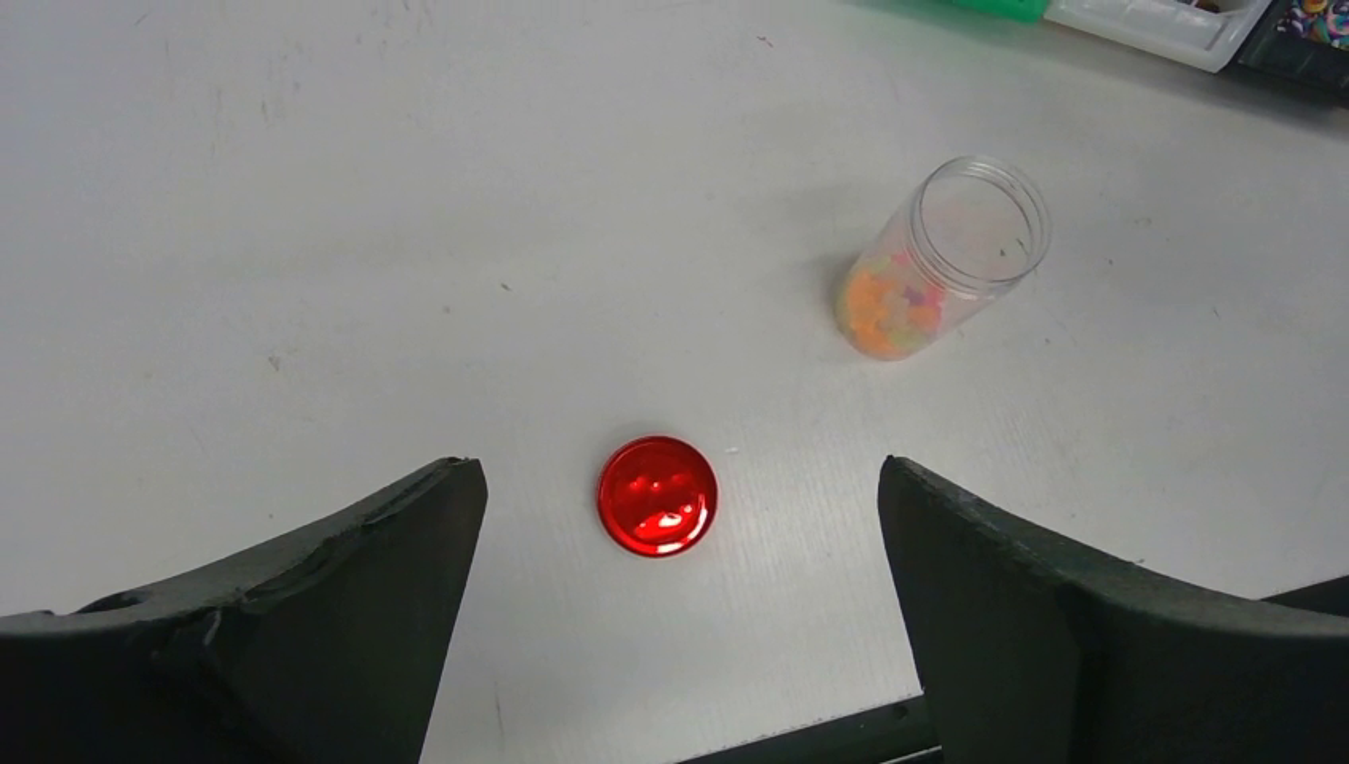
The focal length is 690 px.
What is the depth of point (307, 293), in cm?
39.5
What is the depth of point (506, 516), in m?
0.374
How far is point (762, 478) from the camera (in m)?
0.389
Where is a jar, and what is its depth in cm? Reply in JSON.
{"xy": [963, 242], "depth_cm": 30.6}
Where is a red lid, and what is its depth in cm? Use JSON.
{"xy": [657, 481], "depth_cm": 37.4}
